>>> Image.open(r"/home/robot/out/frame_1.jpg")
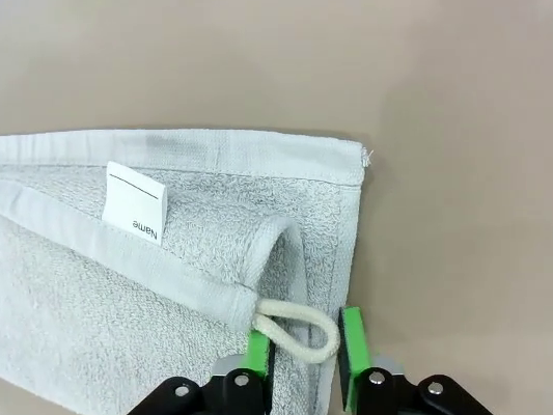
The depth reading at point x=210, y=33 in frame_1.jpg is 149 mm.
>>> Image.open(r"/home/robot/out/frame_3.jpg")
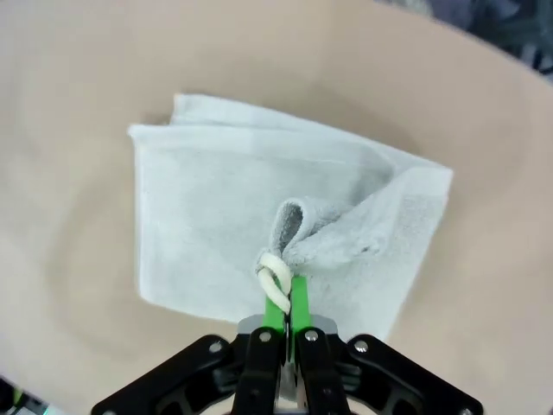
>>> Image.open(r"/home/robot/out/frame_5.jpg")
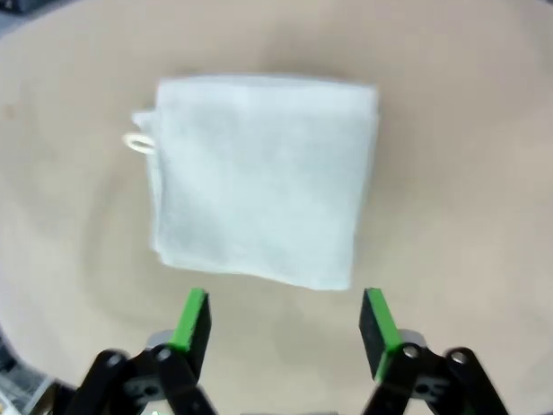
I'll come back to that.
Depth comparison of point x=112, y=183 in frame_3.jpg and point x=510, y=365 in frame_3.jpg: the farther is point x=510, y=365 in frame_3.jpg.
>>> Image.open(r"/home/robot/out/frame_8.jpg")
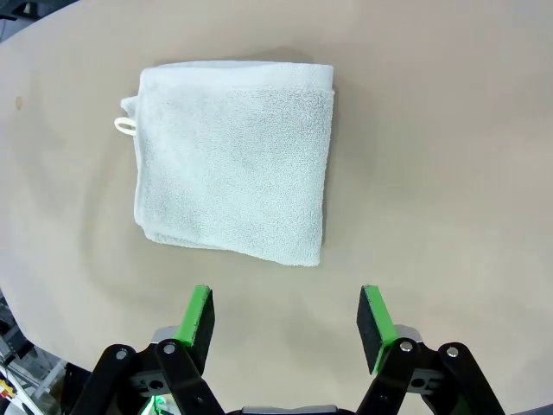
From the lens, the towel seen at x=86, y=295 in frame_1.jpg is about 180 mm away.
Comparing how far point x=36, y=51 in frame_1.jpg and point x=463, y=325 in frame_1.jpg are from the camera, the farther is point x=36, y=51 in frame_1.jpg.
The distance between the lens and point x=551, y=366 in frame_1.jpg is 131 mm.
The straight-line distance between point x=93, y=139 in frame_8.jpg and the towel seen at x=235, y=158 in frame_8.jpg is 174 mm.
